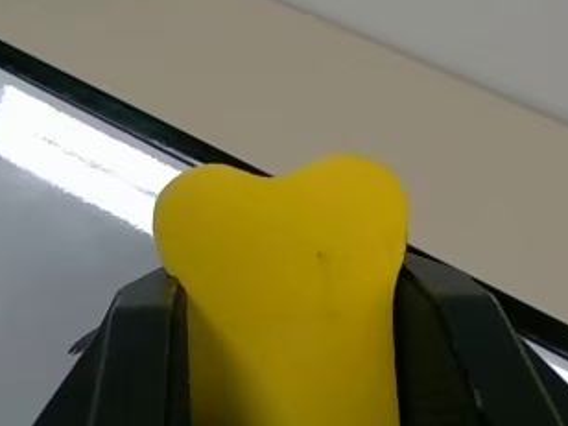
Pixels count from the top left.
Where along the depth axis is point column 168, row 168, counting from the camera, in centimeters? 12.5 cm
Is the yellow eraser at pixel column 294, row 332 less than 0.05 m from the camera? no
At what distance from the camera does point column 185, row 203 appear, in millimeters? 90 mm
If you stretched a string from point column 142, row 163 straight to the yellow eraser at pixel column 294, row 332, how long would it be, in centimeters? 5.2 cm
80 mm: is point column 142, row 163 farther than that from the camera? yes
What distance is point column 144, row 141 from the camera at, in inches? 5.1 in
